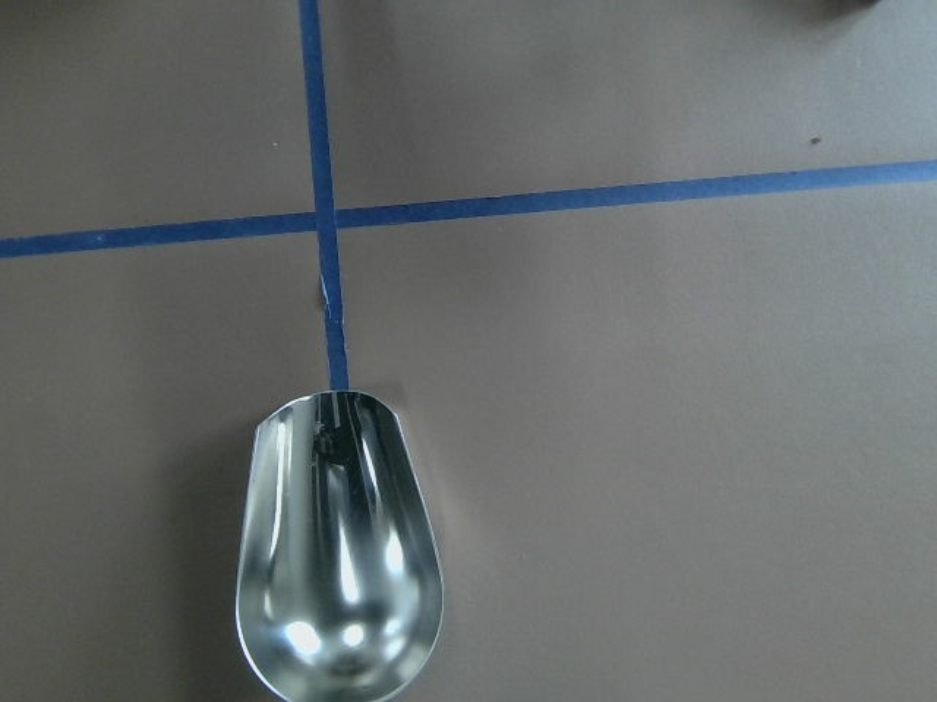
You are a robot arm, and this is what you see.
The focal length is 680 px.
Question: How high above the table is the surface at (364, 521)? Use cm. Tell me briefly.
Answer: Its height is 2.2 cm.

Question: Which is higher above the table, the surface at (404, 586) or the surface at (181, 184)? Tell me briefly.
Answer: The surface at (404, 586) is higher.

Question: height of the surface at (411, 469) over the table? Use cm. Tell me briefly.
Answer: It's 1.6 cm up.

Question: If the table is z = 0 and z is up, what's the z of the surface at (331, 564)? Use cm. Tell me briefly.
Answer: Its height is 2.6 cm.

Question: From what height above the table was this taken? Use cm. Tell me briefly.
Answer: It's 35.6 cm up.

